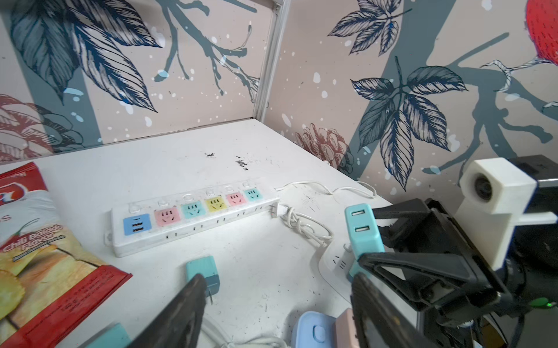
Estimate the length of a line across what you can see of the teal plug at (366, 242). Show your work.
Physical size ≈ 2.7 cm
Edge pixels: (350, 243), (382, 242)
Apparent size = √((382 - 350)² + (243 - 242)²) = 32 px
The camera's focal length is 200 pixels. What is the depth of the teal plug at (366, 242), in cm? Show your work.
Distance from the camera = focal length × physical size / apparent size = 200 × 2.7 / 32 = 16.9 cm
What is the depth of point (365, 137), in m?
0.66
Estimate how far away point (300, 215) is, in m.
0.46
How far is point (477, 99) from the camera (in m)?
0.47
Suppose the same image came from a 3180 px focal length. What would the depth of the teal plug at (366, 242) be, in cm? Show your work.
Distance from the camera = focal length × physical size / apparent size = 3180 × 2.7 / 32 = 268.3 cm
